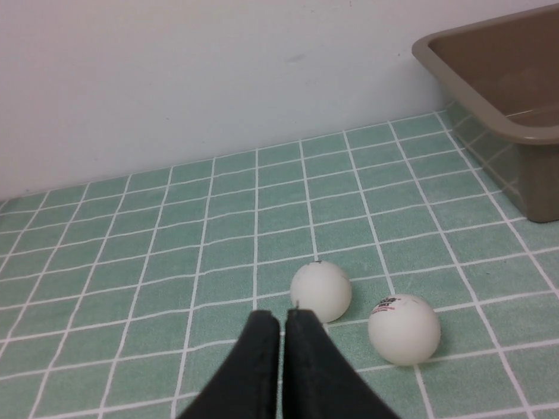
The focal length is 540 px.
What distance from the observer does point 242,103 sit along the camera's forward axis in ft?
1.744

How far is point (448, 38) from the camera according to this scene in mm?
480

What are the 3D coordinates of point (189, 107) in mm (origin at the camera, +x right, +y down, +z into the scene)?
(-89, -101, 529)

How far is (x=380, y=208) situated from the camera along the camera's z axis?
434mm

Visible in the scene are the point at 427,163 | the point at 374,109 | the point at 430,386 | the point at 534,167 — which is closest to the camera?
the point at 430,386

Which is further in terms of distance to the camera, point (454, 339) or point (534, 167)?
point (534, 167)

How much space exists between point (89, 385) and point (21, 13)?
332 millimetres

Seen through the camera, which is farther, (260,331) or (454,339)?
(454,339)

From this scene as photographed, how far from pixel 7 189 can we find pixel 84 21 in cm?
20.2

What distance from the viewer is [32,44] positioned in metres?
0.484

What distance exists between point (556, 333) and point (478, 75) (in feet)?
0.897

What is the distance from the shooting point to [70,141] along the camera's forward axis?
537 millimetres

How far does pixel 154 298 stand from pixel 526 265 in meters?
0.255

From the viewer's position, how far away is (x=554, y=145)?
33.7 centimetres

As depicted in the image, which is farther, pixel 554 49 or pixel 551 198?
pixel 554 49

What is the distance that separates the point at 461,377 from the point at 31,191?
0.465 metres

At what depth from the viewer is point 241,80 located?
51.8 cm

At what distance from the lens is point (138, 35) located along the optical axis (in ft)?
1.600

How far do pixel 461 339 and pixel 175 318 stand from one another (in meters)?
0.183

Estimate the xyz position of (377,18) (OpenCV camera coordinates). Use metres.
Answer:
(0.090, -0.175, 0.497)

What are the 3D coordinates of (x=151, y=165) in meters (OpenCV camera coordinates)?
(-0.133, -0.046, 0.559)

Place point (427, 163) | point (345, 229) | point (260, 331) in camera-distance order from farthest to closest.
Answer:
1. point (427, 163)
2. point (345, 229)
3. point (260, 331)

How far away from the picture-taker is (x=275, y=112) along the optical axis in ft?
1.772
